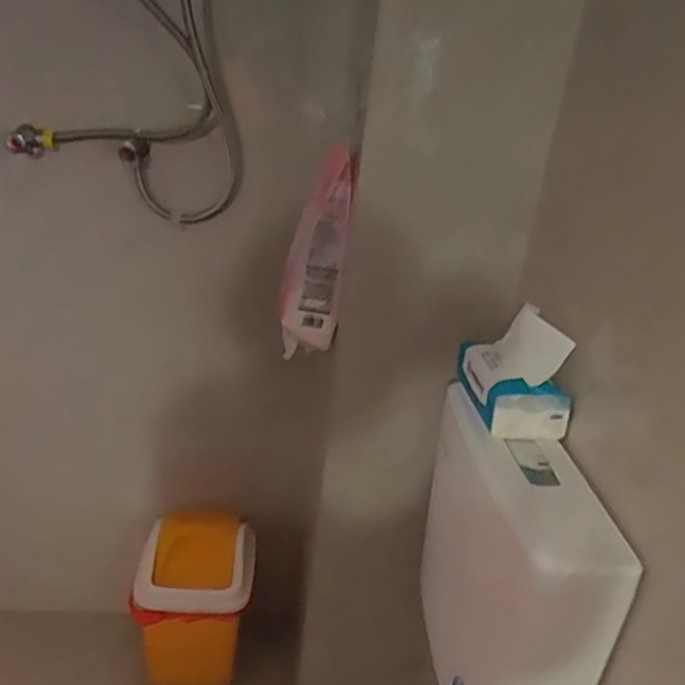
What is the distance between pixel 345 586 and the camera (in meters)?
1.23

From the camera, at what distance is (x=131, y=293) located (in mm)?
1349

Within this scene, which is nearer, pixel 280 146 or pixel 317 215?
pixel 317 215

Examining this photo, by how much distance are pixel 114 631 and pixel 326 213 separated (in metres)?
0.99

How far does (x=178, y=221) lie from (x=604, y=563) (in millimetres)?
857

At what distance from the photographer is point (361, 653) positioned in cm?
123.8

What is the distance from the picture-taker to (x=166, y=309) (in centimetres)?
139.4

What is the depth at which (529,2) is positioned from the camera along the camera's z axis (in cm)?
114.7

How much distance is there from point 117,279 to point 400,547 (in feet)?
2.51

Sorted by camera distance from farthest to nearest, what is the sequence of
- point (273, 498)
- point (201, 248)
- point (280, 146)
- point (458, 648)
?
point (273, 498) > point (201, 248) > point (280, 146) > point (458, 648)

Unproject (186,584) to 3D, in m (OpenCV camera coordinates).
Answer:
(-0.294, 0.454, 1.204)

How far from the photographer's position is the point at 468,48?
111.6cm

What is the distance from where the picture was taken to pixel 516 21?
1148mm

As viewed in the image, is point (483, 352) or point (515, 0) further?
point (515, 0)

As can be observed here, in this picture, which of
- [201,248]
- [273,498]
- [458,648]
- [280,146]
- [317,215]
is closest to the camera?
[458,648]

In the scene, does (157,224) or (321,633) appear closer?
(157,224)

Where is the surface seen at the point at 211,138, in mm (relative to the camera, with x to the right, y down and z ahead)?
(-219, -342, 1075)

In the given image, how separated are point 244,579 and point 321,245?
0.67 meters

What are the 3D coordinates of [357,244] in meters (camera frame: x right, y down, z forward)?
(0.022, -0.144, 0.947)

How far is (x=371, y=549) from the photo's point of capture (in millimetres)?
1184

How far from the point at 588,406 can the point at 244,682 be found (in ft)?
3.06

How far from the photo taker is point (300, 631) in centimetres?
129.5

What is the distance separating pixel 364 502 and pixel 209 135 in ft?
2.23
